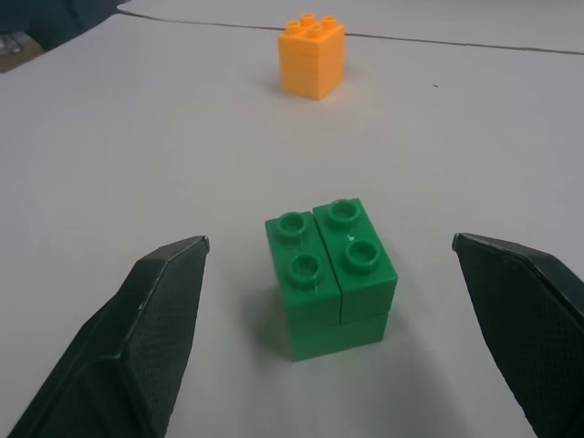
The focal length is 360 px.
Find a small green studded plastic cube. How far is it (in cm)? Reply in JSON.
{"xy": [363, 269], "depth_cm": 9.4}
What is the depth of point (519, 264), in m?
0.073
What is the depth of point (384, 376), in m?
0.108
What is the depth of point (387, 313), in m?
0.104
